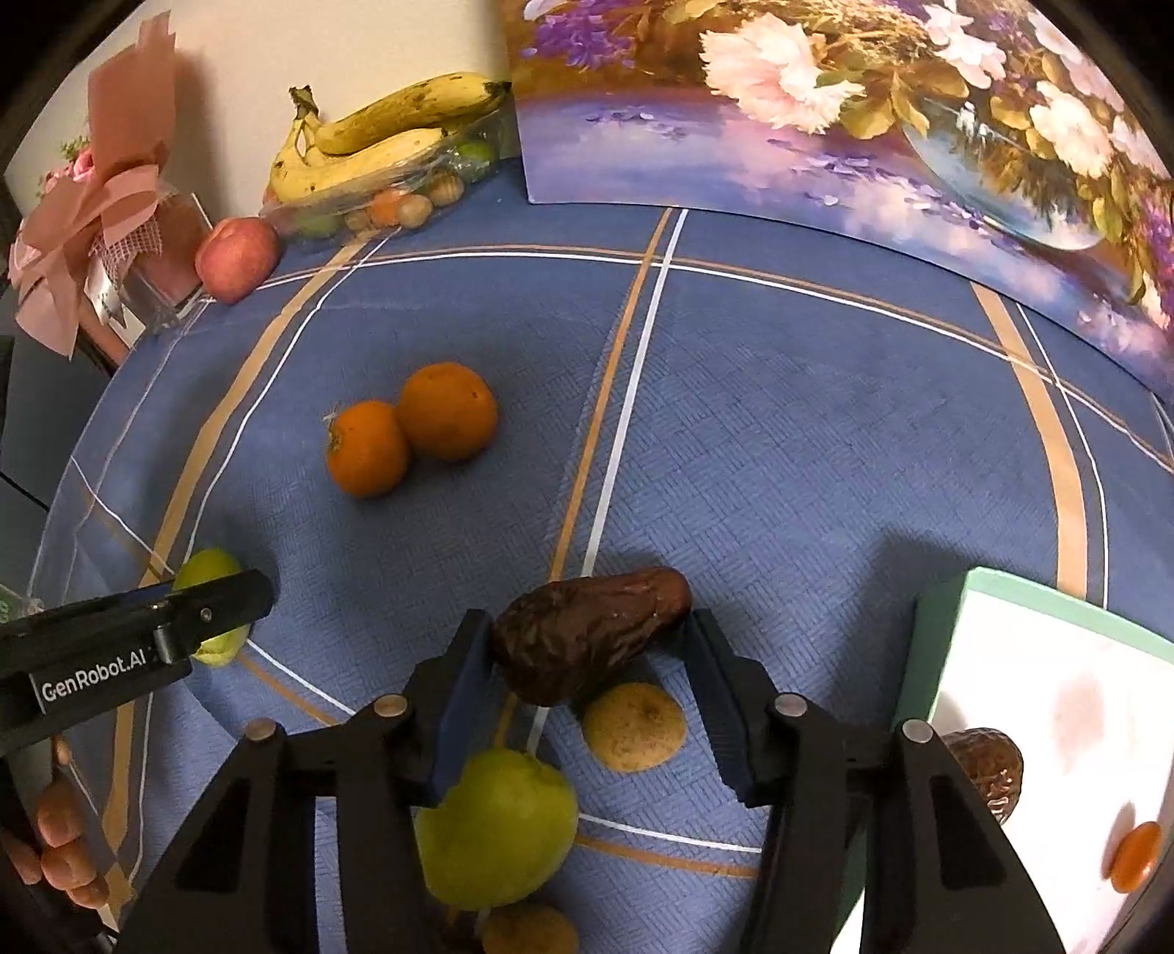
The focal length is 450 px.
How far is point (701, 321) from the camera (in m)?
0.17
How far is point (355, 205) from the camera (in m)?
0.24
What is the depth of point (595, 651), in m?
0.10
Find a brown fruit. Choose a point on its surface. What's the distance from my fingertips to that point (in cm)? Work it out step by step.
Where the fingertips would meet: pixel (589, 627), depth ≈ 12.9 cm
Brown fruit: pixel (560, 637), depth ≈ 10.3 cm
Forward = object depth − fingertip depth = 10.3 − 12.9 = -2.6 cm
Right of the fingertips ≈ -0.7 cm
Down from the fingertips ≈ -0.5 cm
Distance = √(forward² + right² + down²) = √((-2.6)² + (-0.7)² + (-0.5)²) = 2.7 cm
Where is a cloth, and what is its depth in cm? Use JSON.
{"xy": [821, 425], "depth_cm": 14.4}
